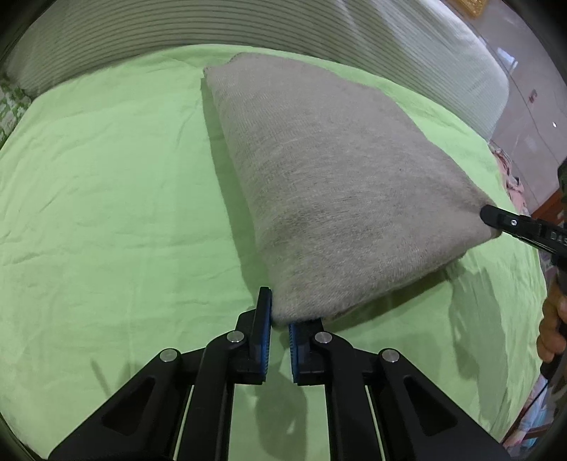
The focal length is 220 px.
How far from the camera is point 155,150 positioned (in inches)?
6.80

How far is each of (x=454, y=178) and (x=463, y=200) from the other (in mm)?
23

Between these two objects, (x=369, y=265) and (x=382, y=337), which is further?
(x=382, y=337)

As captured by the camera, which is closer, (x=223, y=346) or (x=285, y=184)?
(x=223, y=346)

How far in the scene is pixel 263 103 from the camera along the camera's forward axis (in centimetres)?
14.9

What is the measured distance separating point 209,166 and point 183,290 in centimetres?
10.7

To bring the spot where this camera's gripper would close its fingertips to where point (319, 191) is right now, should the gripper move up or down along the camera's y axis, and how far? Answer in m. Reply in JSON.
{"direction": "up", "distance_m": 0.058}

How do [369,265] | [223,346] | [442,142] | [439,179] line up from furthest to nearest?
[442,142]
[439,179]
[369,265]
[223,346]

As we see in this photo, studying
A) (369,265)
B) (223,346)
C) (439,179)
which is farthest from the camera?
(439,179)

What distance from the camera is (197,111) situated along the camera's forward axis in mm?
204

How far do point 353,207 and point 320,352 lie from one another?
0.077m

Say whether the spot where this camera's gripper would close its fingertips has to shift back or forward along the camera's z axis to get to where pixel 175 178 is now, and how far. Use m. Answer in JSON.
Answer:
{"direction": "forward", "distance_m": 0.036}

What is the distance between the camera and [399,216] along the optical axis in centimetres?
12.3

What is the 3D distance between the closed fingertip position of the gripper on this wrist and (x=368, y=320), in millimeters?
78

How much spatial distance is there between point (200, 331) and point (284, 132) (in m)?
0.143

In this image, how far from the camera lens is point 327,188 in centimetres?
11.7

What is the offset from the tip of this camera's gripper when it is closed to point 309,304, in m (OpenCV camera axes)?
(0.013, -0.004, -0.037)

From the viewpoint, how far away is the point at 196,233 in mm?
152

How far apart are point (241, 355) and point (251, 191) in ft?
0.311

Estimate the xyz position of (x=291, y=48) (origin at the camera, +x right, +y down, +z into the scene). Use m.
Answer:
(0.016, -0.285, 0.242)

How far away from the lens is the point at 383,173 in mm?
133

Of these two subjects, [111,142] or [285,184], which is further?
[111,142]

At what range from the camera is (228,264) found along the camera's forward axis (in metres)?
0.149

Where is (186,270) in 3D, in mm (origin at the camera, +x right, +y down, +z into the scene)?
(-65, 24, 140)

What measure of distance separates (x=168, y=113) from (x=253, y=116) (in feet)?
0.419

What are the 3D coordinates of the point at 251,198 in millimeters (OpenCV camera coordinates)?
(-18, -23, 133)

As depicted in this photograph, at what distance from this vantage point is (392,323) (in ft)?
0.510
